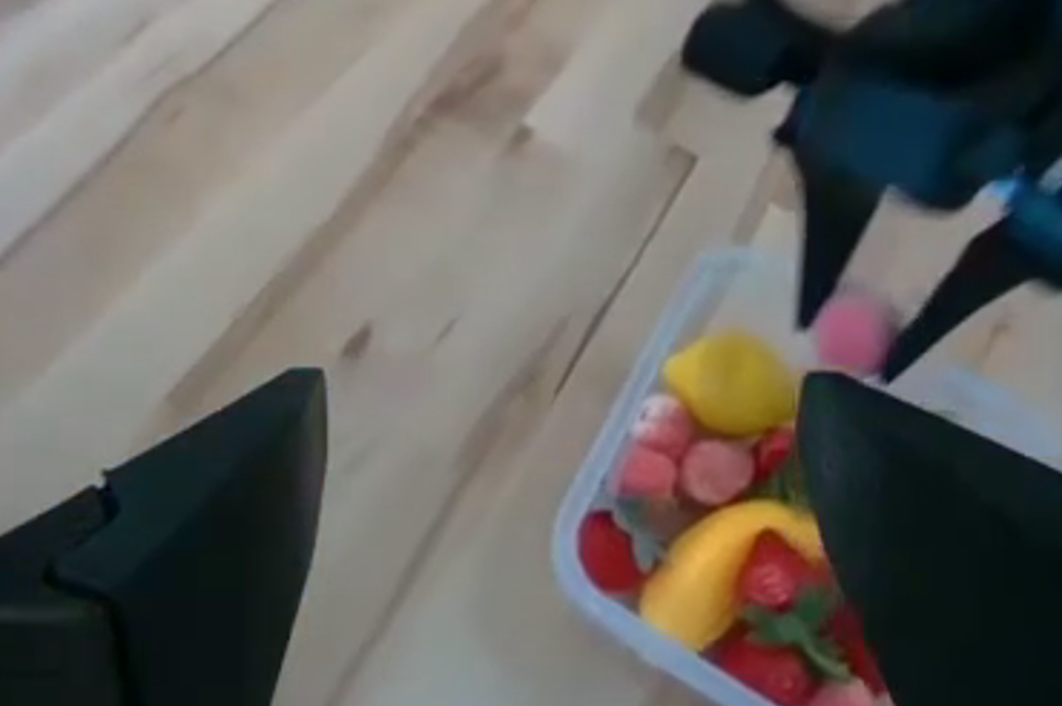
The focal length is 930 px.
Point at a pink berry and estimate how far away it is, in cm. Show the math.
Position in the image: (719, 463)
Endpoints: (681, 473), (753, 473)
Span in pixels = 753 - 681 = 72 px
Real span: about 2.9 cm
Distance from the camera = focal length * real span / span in pixels = 930 * 2.9 / 72 = 37.5 cm
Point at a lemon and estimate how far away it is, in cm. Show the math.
Position in the image: (733, 380)
Endpoints: (692, 342), (776, 425)
Span in pixels = sqrt((776 - 692)^2 + (425 - 342)^2) = 118 px
Real span: about 4.9 cm
Distance from the camera = focal length * real span / span in pixels = 930 * 4.9 / 118 = 38.6 cm
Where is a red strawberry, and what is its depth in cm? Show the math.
Position in the image: (604, 543)
Endpoints: (589, 517), (626, 591)
Span in pixels = sqrt((626 - 589)^2 + (591 - 517)^2) = 83 px
Real span: about 3.2 cm
Distance from the camera = focal length * real span / span in pixels = 930 * 3.2 / 83 = 35.9 cm
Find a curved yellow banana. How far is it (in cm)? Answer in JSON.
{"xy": [687, 598], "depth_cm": 34.3}
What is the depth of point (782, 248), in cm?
47.9
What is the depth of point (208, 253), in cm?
40.6
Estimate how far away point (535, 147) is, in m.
0.48
